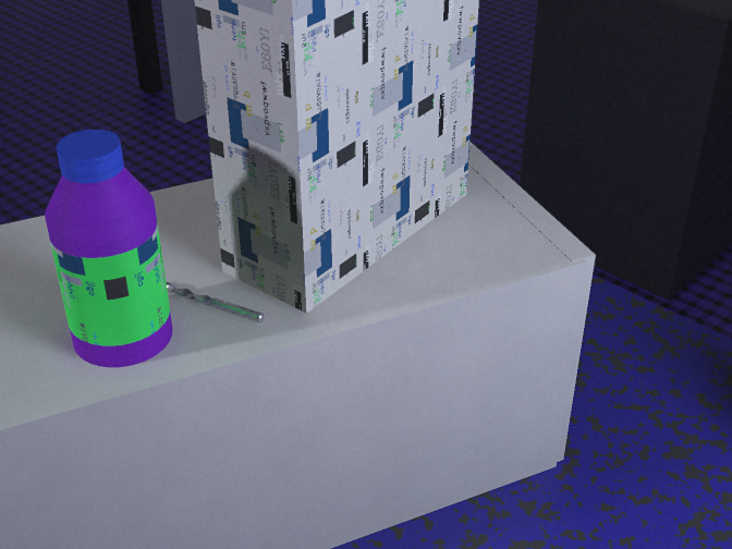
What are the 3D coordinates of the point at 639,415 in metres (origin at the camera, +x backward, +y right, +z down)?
(-0.768, 0.205, 0.106)

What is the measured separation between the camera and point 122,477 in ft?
1.83

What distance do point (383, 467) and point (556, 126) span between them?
1641 millimetres

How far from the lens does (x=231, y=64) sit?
0.52 m

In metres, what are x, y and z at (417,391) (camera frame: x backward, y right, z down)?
(-0.622, 0.031, 0.071)

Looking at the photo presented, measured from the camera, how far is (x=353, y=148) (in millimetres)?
557

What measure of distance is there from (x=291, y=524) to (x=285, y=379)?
0.12 m

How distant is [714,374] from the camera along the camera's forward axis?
0.81 metres

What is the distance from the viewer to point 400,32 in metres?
0.55

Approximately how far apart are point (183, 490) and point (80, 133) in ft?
0.69

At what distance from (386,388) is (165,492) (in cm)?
14.0

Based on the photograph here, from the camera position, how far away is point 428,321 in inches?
23.34

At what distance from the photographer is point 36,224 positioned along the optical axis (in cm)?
65.6

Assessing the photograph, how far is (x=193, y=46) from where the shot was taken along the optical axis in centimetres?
273.8

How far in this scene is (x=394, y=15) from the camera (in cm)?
54.3

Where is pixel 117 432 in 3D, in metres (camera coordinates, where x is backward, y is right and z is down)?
(-0.540, -0.130, 0.083)

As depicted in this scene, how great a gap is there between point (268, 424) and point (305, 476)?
0.06 metres

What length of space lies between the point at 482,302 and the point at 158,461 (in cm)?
20.5
